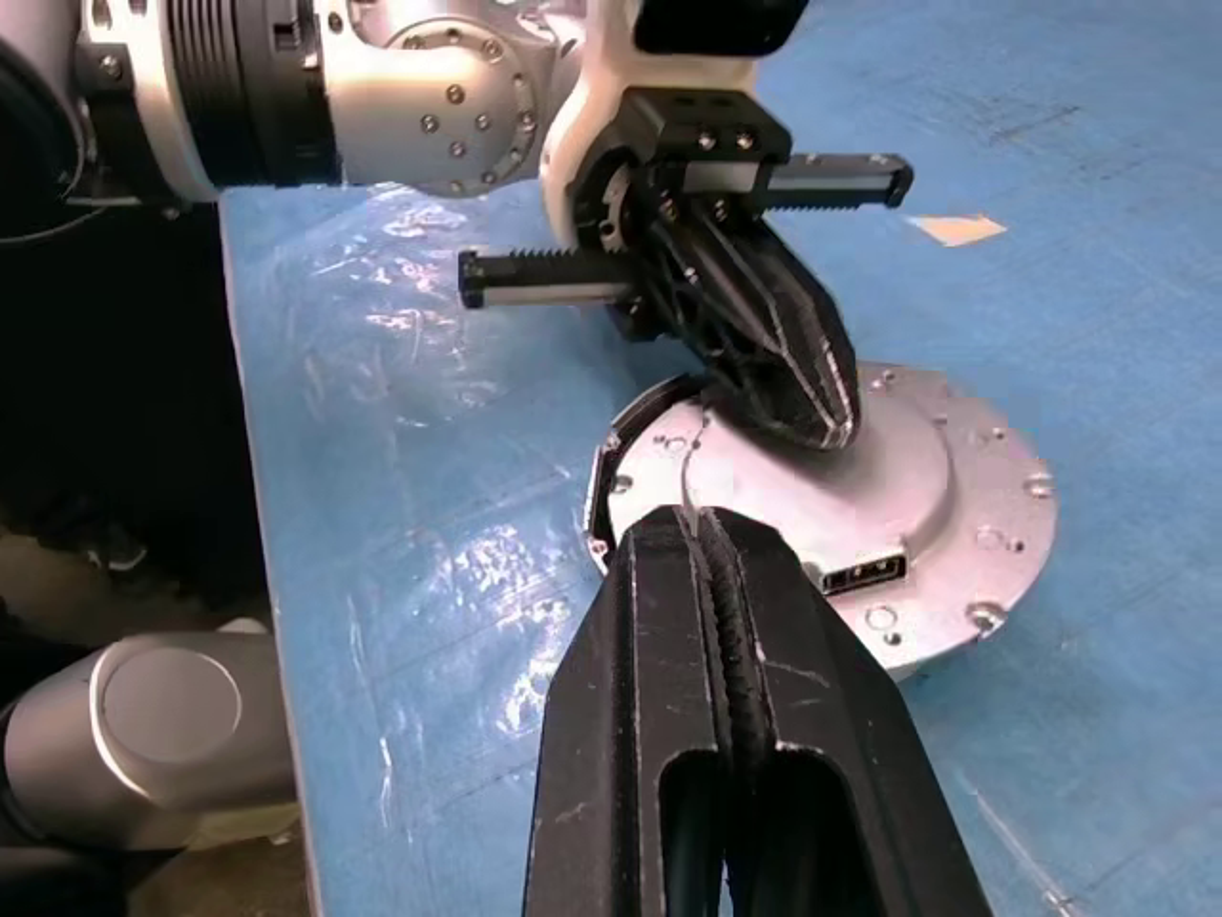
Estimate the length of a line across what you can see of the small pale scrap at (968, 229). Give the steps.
Physical size ≈ 3.1 cm
Edges: (925, 231), (1005, 229)
Apparent size = √((1005 - 925)² + (231 - 229)²) = 80 px
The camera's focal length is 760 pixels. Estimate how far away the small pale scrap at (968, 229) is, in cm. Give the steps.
Depth = focal length · physical size / apparent size = 760 · 3.1 / 80 = 29.4 cm
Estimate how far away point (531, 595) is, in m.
0.216
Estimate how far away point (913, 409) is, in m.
0.170
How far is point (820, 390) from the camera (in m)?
0.146
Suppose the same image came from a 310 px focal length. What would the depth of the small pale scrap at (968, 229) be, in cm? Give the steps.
Depth = focal length · physical size / apparent size = 310 · 3.1 / 80 = 12.0 cm
